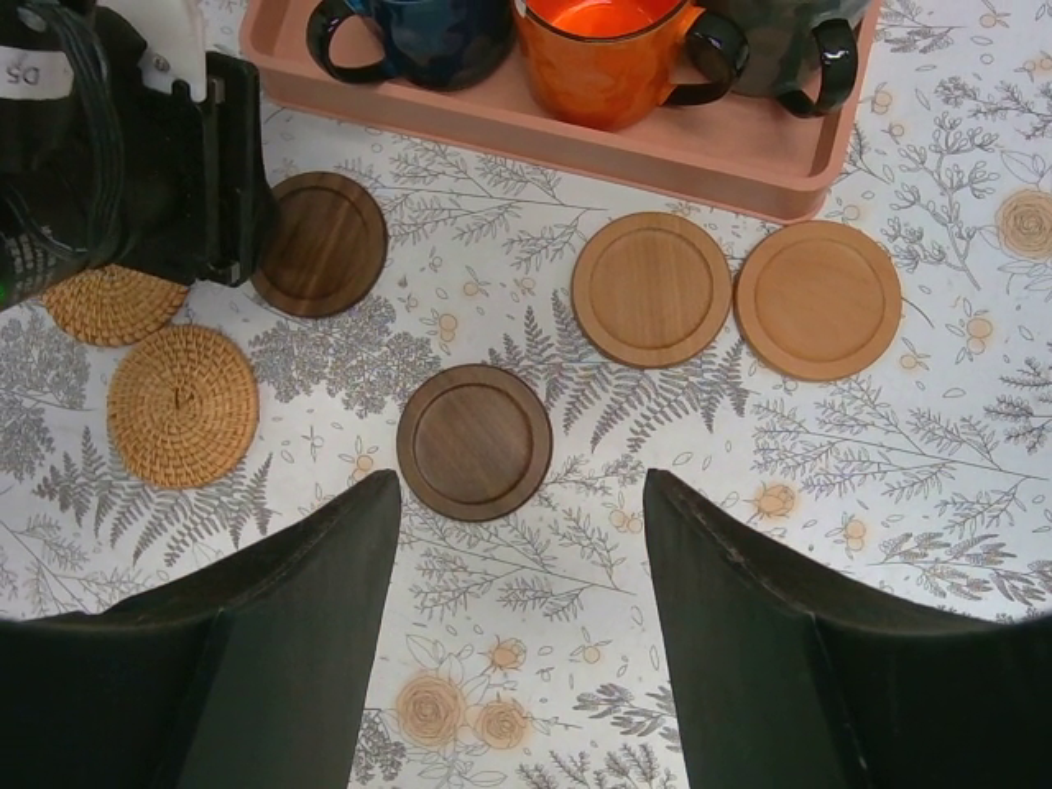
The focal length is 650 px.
<question>If an object sitting exactly at the photo's centre swapped places with the tray at (x=740, y=155), which way would that object move, left or right?</question>
<answer>right</answer>
<question>Someone facing the camera is told to glance toward the tray at (x=740, y=155). With 12 o'clock straight ahead, should they glance nearer 9 o'clock or 3 o'clock?</question>
<answer>9 o'clock</answer>
<question>Which side, right or left, should the arm veer to deliberately nudge the small woven coaster at (x=184, y=393)?</question>
<answer>left</answer>
